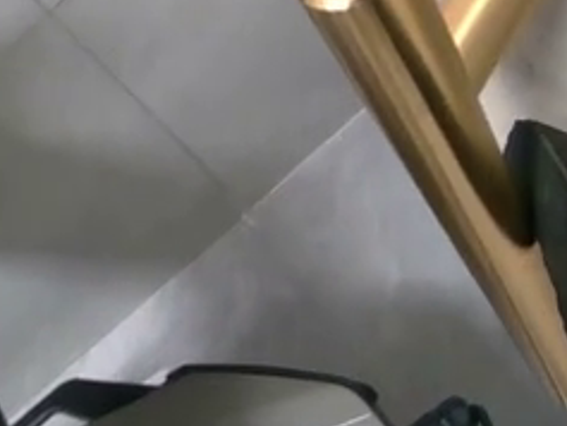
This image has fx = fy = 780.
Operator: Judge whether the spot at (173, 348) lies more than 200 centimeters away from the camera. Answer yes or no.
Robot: no
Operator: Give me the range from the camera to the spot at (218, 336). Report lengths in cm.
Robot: 87.3 centimeters
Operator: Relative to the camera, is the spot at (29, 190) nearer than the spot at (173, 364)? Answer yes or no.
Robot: yes
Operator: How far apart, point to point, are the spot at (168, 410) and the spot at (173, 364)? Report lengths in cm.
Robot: 27.8 centimeters
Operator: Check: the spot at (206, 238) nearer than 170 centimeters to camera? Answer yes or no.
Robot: yes
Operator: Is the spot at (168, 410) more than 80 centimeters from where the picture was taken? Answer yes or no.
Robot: no
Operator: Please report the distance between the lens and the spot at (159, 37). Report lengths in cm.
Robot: 67.8 centimeters
